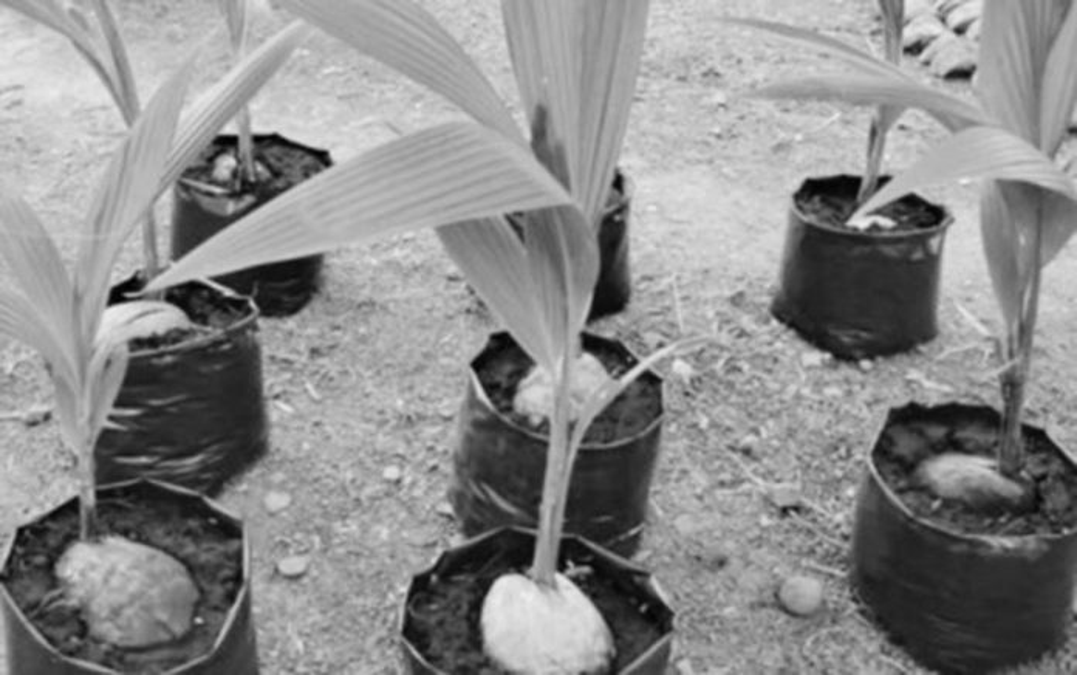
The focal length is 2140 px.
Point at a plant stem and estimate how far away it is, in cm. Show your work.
Position in the image: (1020, 356)
Endpoints: (1008, 477), (1039, 205)
Apparent size = √((1039 - 1008)² + (477 - 205)²) = 274 px
Actual size ≈ 39.1 cm
Depth = focal length · actual size / apparent size = 2140 · 39.1 / 274 = 305.4 cm
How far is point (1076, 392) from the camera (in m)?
3.893
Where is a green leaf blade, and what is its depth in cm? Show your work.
Position in the image: (382, 200)
Endpoints: (150, 287), (531, 157)
Apparent size = √((531 - 150)² + (287 - 157)²) = 403 px
Actual size ≈ 40.9 cm
Depth = focal length · actual size / apparent size = 2140 · 40.9 / 403 = 217.2 cm
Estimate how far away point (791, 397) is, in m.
3.806
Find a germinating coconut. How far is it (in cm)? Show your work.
Position in the image: (129, 592)
Endpoints: (59, 561), (192, 620)
Apparent size = √((192 - 59)² + (620 - 561)²) = 145 px
Actual size ≈ 19.4 cm
Depth = focal length · actual size / apparent size = 2140 · 19.4 / 145 = 286.3 cm
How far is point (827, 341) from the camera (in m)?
3.916
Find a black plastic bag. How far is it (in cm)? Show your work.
Position in the image: (523, 462)
Endpoints: (457, 446), (650, 480)
Apparent size = √((650 - 457)² + (480 - 446)²) = 196 px
Actual size ≈ 29.5 cm
Depth = focal length · actual size / apparent size = 2140 · 29.5 / 196 = 322.1 cm
